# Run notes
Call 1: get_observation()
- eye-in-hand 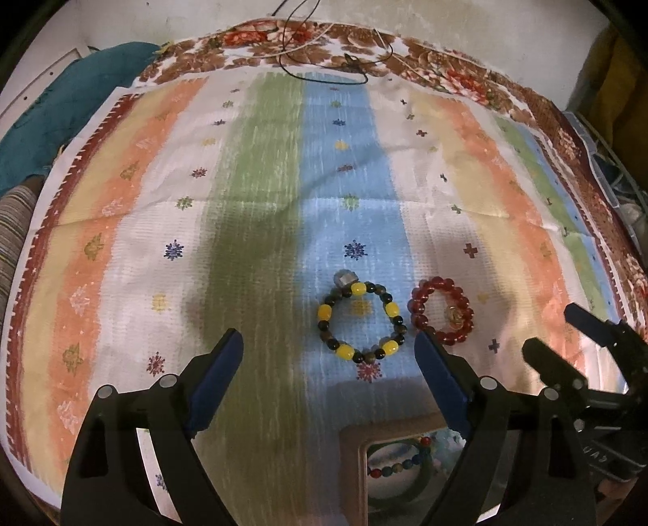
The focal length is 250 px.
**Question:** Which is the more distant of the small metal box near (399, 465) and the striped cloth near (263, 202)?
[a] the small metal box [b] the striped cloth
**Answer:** b

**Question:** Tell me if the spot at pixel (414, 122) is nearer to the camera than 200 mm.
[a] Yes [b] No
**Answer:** b

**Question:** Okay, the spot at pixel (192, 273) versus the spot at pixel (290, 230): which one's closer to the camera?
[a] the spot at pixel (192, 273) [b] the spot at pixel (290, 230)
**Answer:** a

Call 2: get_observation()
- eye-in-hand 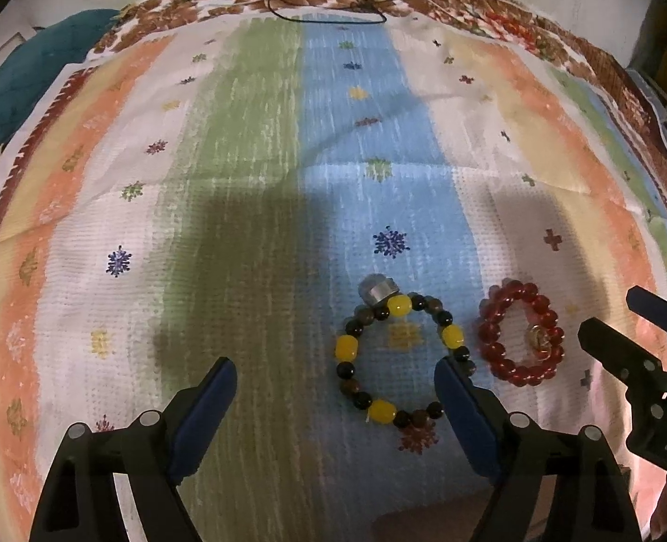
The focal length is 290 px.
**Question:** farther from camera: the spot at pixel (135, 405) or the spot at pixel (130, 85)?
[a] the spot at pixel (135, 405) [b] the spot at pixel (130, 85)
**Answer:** b

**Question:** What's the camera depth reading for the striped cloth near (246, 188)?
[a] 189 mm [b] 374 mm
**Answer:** a

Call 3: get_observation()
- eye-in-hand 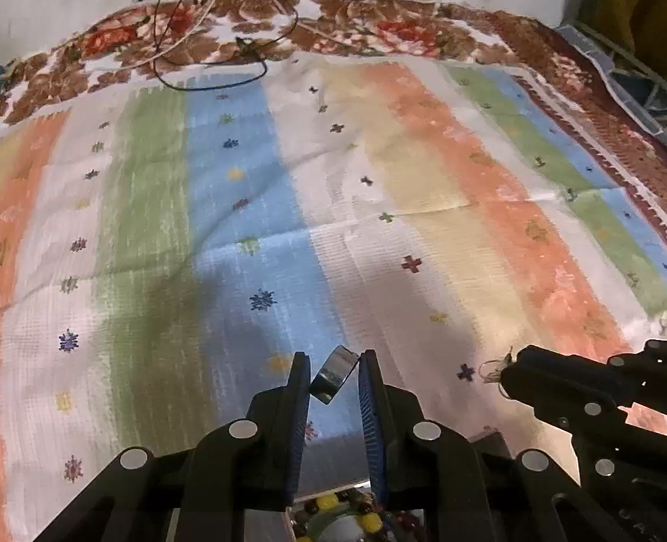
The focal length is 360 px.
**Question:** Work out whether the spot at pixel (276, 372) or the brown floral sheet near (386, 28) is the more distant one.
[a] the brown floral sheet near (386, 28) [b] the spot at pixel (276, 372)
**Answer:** a

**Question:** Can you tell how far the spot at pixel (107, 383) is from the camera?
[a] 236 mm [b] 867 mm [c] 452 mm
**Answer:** a

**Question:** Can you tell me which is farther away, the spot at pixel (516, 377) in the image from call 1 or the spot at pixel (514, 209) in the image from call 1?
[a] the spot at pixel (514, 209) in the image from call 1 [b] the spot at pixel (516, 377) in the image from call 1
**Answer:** a

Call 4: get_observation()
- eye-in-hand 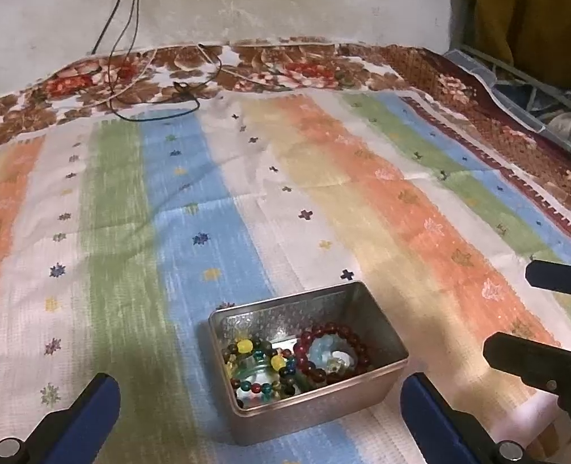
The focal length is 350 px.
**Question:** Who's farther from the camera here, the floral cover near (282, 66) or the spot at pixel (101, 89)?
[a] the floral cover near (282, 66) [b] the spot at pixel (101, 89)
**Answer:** a

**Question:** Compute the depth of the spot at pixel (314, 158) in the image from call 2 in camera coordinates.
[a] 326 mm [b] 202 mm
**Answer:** b

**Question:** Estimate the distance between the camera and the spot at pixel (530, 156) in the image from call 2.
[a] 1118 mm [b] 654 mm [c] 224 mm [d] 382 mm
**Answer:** c

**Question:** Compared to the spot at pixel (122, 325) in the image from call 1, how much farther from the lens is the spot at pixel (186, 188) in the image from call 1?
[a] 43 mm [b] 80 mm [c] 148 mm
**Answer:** b

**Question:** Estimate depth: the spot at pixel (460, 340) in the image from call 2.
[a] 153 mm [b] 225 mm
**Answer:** a

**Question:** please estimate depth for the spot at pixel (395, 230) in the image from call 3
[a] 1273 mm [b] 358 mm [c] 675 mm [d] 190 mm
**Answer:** b

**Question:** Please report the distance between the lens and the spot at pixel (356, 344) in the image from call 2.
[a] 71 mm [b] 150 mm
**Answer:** b

